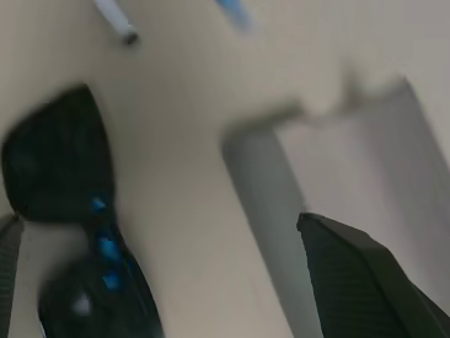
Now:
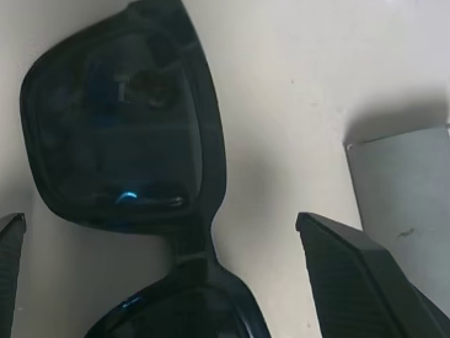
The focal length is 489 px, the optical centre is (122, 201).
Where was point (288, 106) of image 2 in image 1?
[174, 133]
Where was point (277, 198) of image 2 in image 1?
[174, 196]
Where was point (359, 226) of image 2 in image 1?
[239, 204]
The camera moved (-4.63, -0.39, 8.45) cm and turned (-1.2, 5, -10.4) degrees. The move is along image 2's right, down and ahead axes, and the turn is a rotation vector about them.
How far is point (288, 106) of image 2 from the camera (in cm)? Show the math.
Match in image 1: (174, 133)
Lens distortion: small
Without the rotation = (174, 133) rotated by (1.2, -5, 10.4) degrees = (144, 130)
Disparity in x = 144 − 288 = -144 px
Pixels from centre = 144 − 122 = 22 px
Depth = (focal length × move right − pixels from centre × move ahead) / disparity = (489 × (-4.63) − 22 × 8.45) / (-144) = (-2264.07 − 185.9) / (-144) = -2449.97 / (-144) = 17.0 cm
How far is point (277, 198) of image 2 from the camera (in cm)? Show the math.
Match in image 1: (174, 196)
Lens distortion: small
Without the rotation = (174, 196) rotated by (1.2, -5, 10.4) degrees = (132, 191)
Disparity in x = 132 − 277 = -145 px
Pixels from centre = 132 − 122 = 10 px
Depth = (focal length × move right − pixels from centre × move ahead) / disparity = (489 × (-4.63) − 10 × 8.45) / (-145) = (-2264.07 − 84.5) / (-145) = -2348.57 / (-145) = 16.2 cm
